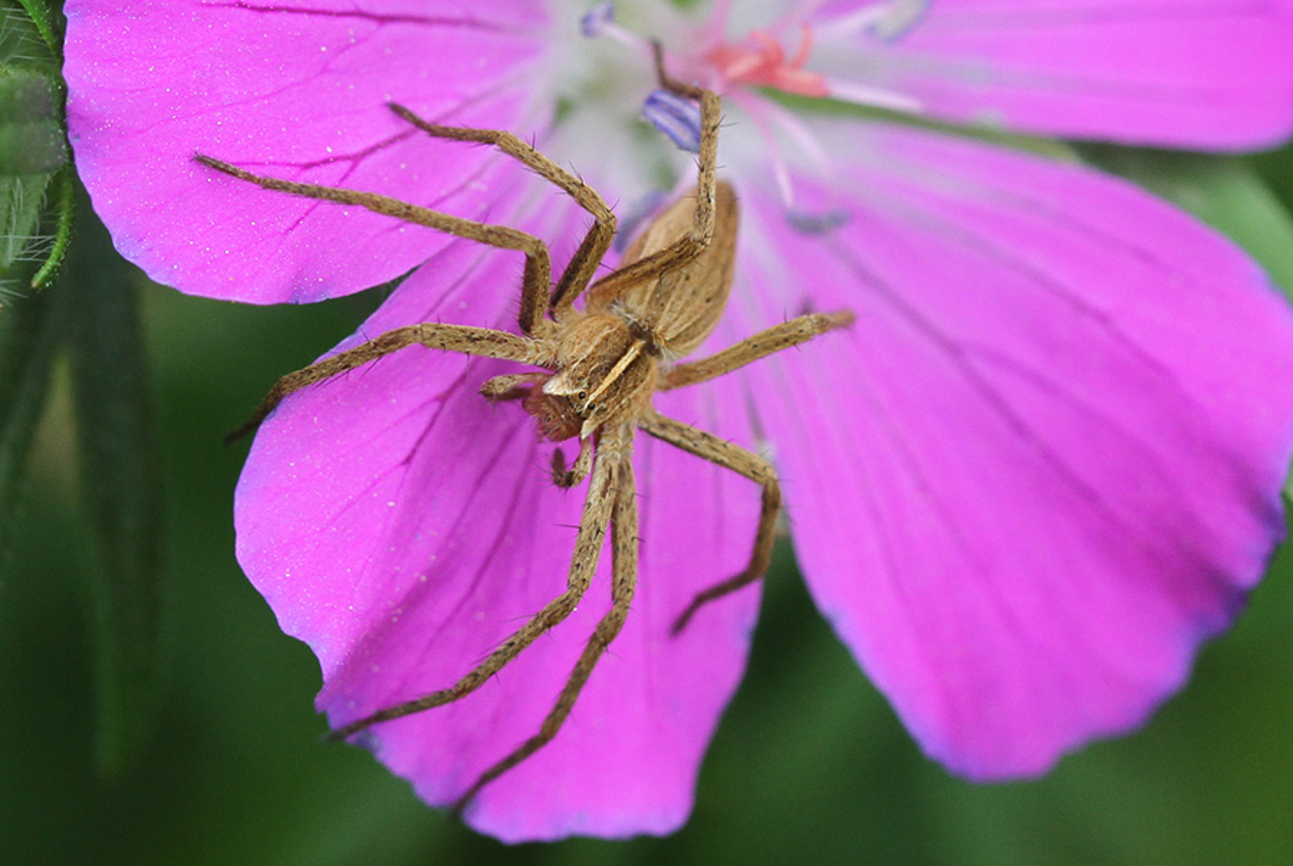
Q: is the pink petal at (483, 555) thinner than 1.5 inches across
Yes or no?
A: Yes
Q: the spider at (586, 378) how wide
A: ~0.8 inches
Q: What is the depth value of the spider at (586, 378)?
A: ~2.9 inches
